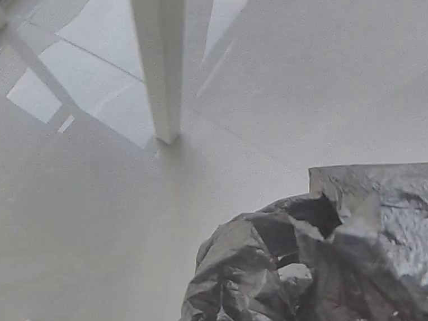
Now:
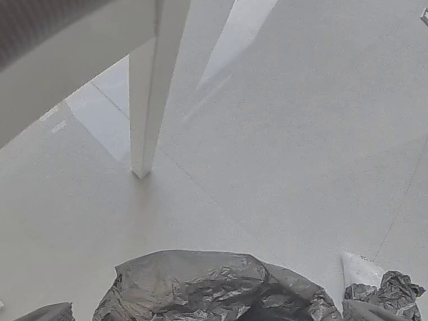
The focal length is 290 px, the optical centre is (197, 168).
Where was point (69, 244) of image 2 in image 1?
[103, 242]
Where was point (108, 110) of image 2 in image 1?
[115, 77]
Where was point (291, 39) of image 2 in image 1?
out of view
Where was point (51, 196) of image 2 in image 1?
[70, 190]
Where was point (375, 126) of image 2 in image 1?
[415, 39]
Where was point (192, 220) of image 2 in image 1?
[243, 181]
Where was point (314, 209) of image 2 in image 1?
[378, 141]
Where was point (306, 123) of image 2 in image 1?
[343, 47]
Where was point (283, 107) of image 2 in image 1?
[314, 34]
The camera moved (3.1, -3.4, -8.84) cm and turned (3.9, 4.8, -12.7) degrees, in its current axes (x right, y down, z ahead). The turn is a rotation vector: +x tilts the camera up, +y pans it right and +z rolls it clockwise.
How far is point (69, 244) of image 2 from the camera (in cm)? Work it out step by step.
Same point in image 1: (103, 242)
Lens distortion: too large to triangulate
Estimated depth: about 43.9 cm
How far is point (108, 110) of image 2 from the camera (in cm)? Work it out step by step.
Same point in image 1: (115, 77)
Lens distortion: too large to triangulate
Estimated depth: about 51.1 cm
